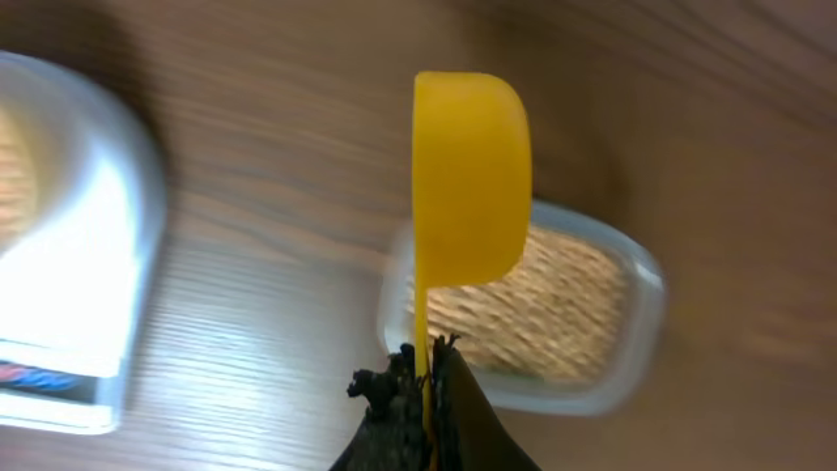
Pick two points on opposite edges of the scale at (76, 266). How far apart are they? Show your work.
Physical span ~ 22.3 cm
Opposite edges: (83, 77), (83, 433)
Span in the image = 433 - 77 = 356 px
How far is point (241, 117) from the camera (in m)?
0.27
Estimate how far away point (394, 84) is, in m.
0.28
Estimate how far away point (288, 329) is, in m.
0.30
